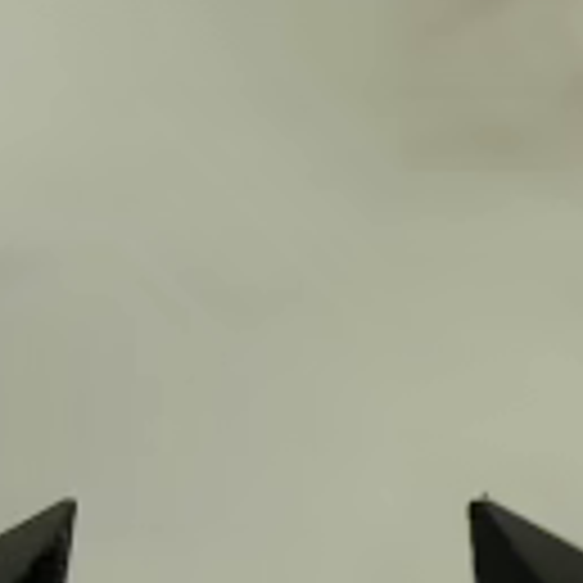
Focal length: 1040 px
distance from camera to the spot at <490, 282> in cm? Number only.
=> 26.7
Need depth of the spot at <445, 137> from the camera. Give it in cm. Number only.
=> 26.6
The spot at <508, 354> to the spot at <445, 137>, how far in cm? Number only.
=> 5.8
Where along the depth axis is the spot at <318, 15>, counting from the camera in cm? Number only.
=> 28.0
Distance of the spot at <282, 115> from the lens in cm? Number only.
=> 29.4
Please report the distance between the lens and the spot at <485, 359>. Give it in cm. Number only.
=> 27.3
